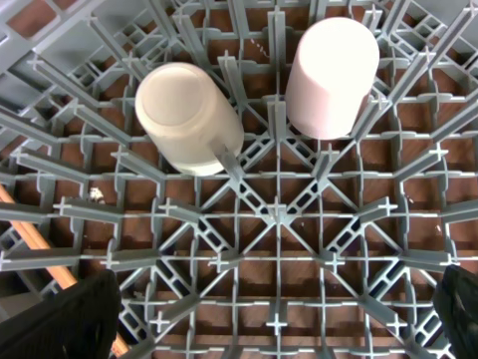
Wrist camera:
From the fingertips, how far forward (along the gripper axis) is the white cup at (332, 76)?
About 6in
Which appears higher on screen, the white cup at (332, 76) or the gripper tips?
The white cup at (332, 76)
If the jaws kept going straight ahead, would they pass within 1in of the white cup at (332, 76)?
No
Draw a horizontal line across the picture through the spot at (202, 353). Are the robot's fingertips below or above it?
Above
